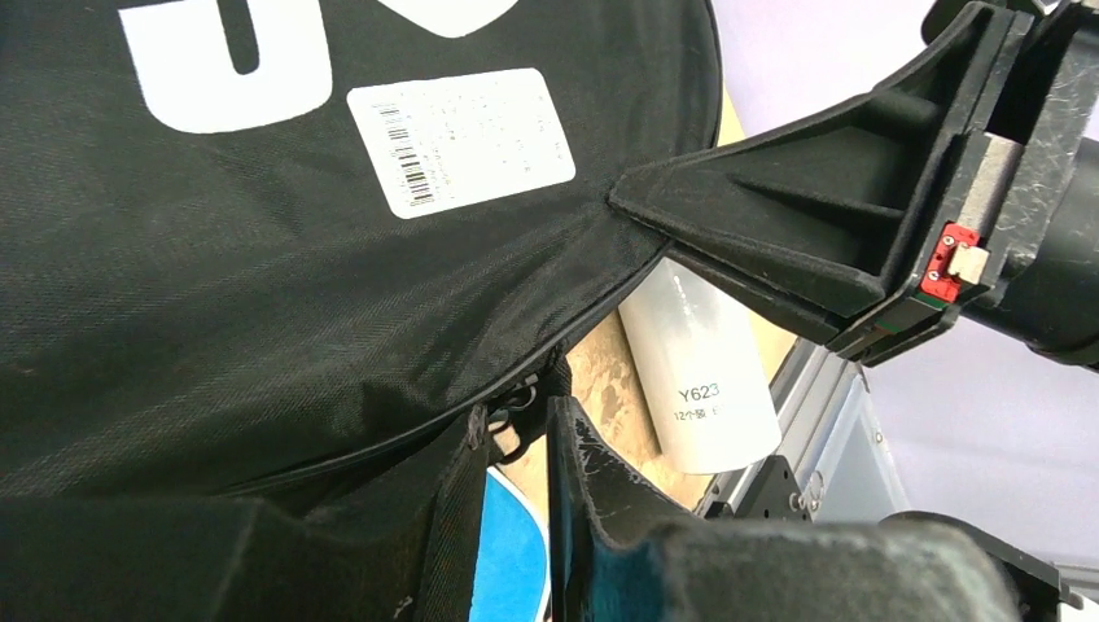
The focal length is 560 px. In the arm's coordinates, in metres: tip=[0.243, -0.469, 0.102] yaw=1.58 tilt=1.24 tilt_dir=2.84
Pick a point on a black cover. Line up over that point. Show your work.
Black cover: at (261, 329)
Going straight down, the gripper lands at: (528, 410)
Gap right in the image ≈ -0.066 m
Gap up in the image ≈ 0.012 m
Image right, in the arm's axes = (cos(yaw), sin(yaw)) = (cos(1.58), sin(1.58)) = (-0.009, 1.000)
Image up, in the arm's axes = (-sin(yaw), cos(yaw)) = (-1.000, -0.009)
Move = gap right × image right + gap up × image up = -0.066 × (-0.009, 1.000) + 0.012 × (-1.000, -0.009) = (-0.011, -0.066) m
New position = tip + move = (0.243, -0.469) + (-0.011, -0.066) = (0.232, -0.535) m
Length of the move = √((-0.011)² + (-0.066)²) = 0.067 m
Lined up already (within 0.02 m)? 0.067 ≥ 0.02, so no
